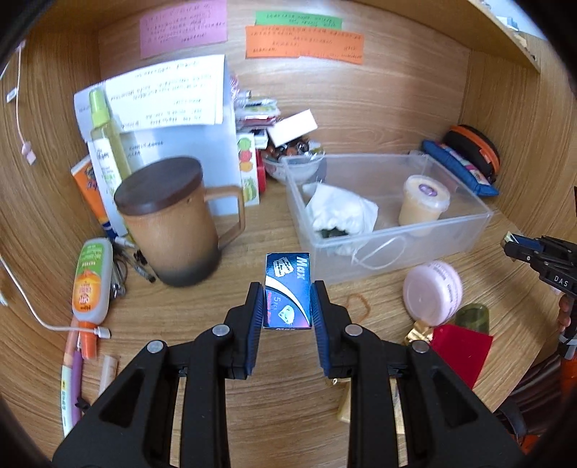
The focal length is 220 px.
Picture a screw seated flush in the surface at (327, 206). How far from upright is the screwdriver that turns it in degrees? 14 degrees
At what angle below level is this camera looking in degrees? 44 degrees
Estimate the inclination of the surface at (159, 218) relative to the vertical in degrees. 5 degrees
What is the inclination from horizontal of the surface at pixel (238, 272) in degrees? 0 degrees
